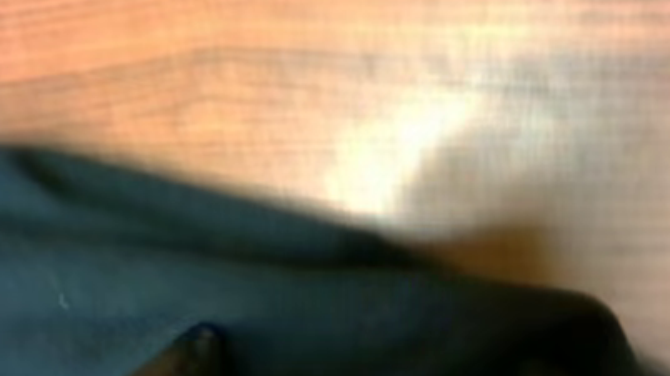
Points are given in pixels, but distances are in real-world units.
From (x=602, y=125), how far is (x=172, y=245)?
0.109 m

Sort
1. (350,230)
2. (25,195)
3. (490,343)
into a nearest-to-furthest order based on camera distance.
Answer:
(490,343)
(350,230)
(25,195)

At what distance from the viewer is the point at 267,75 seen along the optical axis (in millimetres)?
139

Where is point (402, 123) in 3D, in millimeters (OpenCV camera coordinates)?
(17, -16, 130)

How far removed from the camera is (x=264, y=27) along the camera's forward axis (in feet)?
0.461

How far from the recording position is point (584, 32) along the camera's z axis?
4.74 inches

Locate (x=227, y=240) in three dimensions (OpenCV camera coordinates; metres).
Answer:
(-0.027, 0.013, 0.140)

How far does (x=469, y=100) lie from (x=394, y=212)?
0.032 metres

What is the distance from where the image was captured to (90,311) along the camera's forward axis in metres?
0.144

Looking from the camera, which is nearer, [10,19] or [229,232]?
[229,232]

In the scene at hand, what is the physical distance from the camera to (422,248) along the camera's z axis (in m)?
0.127

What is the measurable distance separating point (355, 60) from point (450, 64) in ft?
0.077

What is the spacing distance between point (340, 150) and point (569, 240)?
57 millimetres

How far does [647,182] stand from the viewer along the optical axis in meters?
0.116

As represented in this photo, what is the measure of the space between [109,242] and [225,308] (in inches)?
1.59

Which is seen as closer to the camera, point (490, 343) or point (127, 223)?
point (490, 343)

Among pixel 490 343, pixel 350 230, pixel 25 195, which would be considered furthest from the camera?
pixel 25 195

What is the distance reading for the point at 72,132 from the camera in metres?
0.153

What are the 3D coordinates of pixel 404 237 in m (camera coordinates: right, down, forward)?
(0.017, 0.011, 0.128)

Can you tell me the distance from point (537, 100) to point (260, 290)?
78mm

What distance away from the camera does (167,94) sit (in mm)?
146

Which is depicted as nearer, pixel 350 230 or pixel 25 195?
pixel 350 230

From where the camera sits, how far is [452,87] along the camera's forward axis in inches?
5.02
